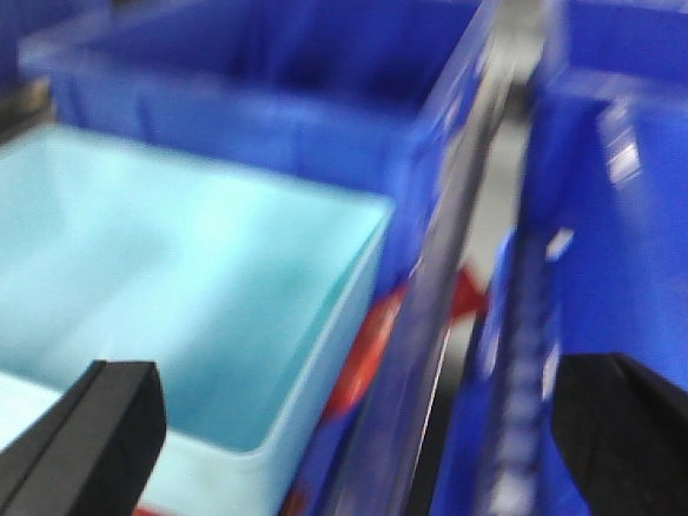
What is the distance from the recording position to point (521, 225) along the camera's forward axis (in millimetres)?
605

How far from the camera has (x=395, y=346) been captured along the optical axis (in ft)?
1.441

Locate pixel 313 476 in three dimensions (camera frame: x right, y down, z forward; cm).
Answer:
(-1.8, 13.3, 36.2)

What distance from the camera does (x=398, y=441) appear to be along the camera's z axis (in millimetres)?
380

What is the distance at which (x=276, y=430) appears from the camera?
0.871ft

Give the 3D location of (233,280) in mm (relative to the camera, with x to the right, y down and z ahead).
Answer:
(-93, 19, 495)

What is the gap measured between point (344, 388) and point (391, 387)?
0.033m

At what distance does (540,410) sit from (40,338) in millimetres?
371

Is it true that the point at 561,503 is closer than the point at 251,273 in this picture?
Yes

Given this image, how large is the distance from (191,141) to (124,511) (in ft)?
1.401

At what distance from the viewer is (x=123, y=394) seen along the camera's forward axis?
102 millimetres

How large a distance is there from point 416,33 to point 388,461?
59.7 cm

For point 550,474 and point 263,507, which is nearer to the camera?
point 263,507

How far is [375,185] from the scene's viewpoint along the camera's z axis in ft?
1.476

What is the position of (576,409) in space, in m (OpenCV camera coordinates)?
(0.043, 0.028, 0.108)

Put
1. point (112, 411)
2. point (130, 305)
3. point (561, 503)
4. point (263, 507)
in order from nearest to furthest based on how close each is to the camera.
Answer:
point (112, 411), point (263, 507), point (561, 503), point (130, 305)

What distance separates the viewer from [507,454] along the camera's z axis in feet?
1.343

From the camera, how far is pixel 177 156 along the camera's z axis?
0.476 metres

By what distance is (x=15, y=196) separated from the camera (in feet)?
1.521

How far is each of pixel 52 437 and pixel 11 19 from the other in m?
0.847

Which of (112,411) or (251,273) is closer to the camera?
(112,411)

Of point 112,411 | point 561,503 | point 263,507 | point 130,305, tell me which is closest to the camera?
point 112,411

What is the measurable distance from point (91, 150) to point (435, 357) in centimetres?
32.6
